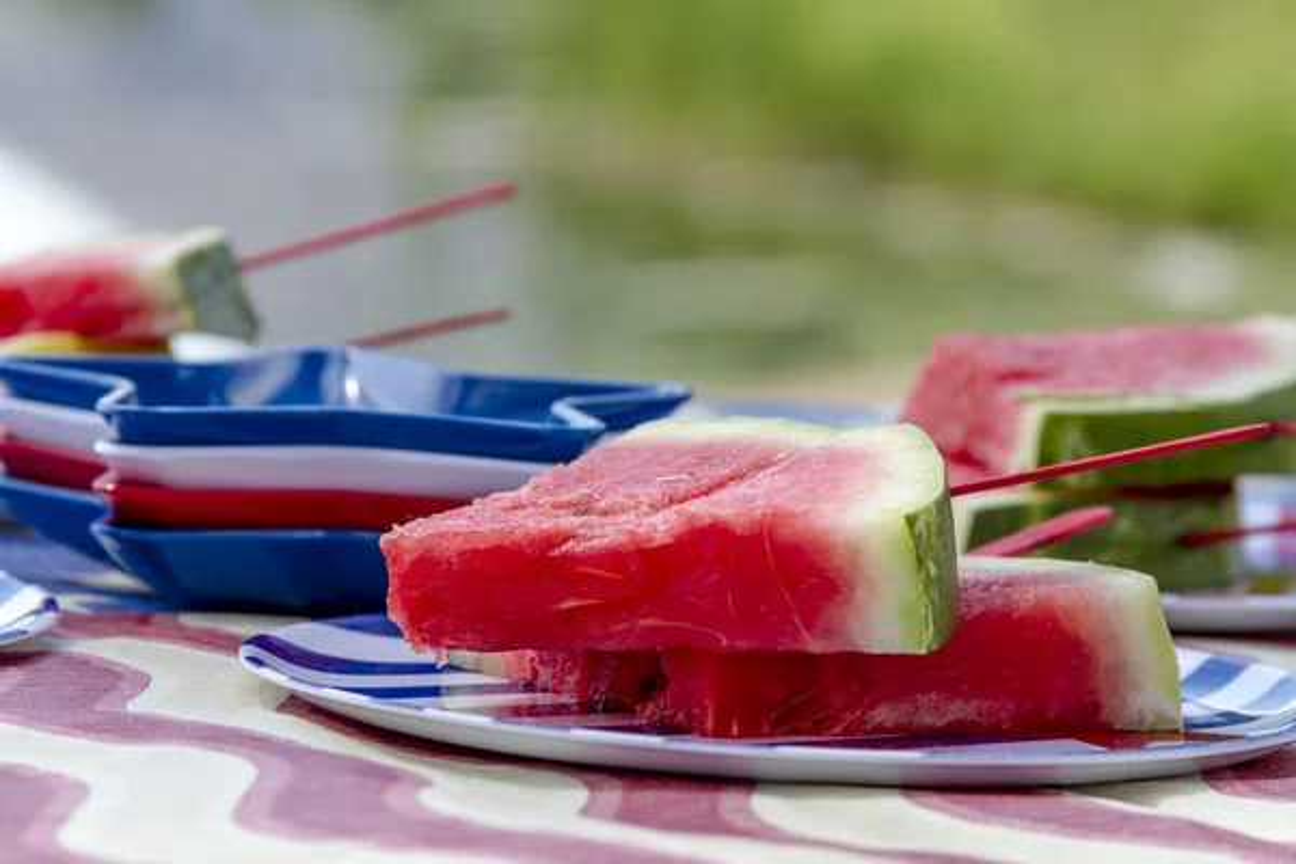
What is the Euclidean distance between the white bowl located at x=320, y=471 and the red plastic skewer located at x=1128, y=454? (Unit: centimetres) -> About 20.4 cm, straight-line.
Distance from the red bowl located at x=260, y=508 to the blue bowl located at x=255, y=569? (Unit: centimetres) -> I'd say 1.5 cm.
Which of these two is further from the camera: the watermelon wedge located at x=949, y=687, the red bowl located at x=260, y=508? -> The red bowl is more distant.
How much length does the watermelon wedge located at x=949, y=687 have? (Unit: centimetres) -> close to 14.8 cm
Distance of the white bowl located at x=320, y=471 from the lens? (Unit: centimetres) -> Depth: 77.9 cm.
